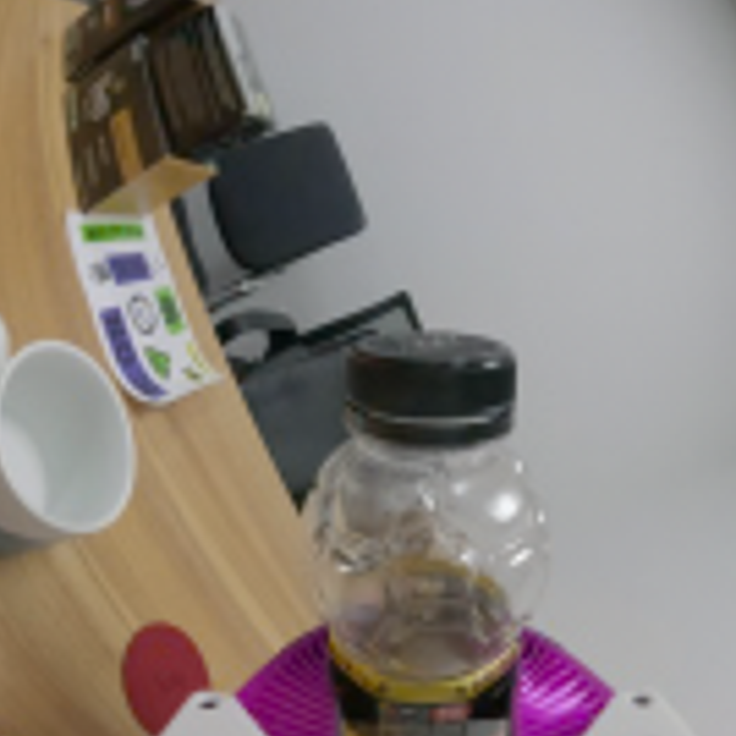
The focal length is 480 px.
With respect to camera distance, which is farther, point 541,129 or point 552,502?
point 552,502

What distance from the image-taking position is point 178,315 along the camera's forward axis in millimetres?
461

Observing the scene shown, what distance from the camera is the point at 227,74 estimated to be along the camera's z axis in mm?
306

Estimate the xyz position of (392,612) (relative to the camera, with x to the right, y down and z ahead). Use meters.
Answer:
(0.004, 0.047, 0.084)

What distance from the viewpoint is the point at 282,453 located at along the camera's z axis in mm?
1110

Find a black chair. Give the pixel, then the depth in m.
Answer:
(293, 205), 1.281 m

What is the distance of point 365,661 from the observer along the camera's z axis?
90 mm

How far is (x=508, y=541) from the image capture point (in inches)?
3.36

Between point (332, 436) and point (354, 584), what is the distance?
1059 mm

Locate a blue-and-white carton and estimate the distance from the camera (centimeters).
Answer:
[140, 310], 40.1 centimeters

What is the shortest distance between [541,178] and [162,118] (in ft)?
4.515

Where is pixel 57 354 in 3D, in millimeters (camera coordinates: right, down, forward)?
(-148, -13, 192)

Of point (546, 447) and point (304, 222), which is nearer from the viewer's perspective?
point (304, 222)

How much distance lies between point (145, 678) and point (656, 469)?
1.911 meters

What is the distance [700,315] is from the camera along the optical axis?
57.47 inches

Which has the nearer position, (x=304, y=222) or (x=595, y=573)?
(x=304, y=222)

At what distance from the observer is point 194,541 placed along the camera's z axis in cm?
36.9

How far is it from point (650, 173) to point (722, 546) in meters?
1.313

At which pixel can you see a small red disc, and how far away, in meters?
(167, 667), 0.270 meters

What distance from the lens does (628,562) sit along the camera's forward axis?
4.439 ft

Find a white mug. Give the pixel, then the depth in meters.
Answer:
(30, 436), 0.219 meters

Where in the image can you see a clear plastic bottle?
(425, 535)
